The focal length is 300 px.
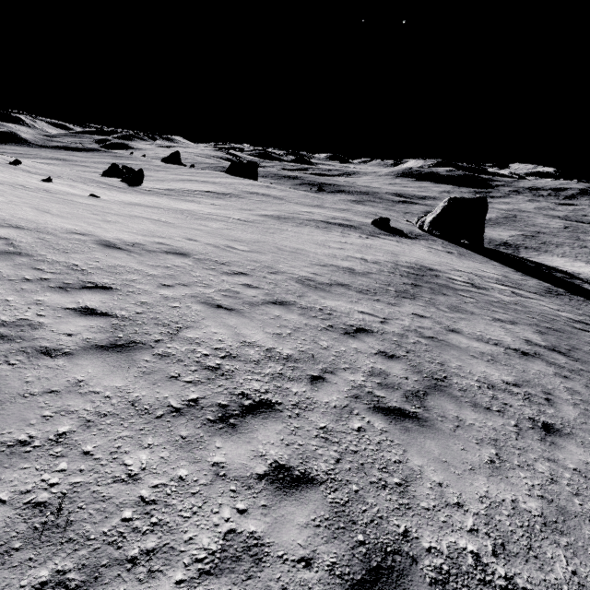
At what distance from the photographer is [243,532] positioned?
2648mm

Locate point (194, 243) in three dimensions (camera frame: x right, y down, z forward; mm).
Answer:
(-3949, -2001, 11539)

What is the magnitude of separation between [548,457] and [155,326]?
7139 mm

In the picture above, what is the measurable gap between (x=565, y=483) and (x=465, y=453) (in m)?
1.69

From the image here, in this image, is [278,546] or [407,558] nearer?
[278,546]

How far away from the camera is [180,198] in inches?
1287

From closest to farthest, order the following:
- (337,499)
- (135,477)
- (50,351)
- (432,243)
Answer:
(135,477) → (337,499) → (50,351) → (432,243)

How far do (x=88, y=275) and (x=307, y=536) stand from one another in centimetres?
624

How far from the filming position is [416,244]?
29.9 m

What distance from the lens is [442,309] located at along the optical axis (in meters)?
11.7

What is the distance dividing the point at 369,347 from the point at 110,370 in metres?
5.14

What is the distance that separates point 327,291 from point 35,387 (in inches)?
314

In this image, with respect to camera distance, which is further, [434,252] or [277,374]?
[434,252]

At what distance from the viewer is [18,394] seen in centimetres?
313

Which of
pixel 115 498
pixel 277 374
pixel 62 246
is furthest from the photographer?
pixel 62 246

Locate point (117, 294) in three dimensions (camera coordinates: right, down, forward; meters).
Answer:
(-3.48, -0.01, 5.78)

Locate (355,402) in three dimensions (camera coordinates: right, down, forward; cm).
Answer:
(100, 177, 487)

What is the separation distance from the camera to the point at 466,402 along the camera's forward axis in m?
5.90

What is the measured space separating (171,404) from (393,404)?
362cm

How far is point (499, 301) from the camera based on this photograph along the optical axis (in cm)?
1527

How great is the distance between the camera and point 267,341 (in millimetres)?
5812

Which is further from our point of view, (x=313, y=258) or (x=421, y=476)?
(x=313, y=258)

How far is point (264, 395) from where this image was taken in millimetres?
4324
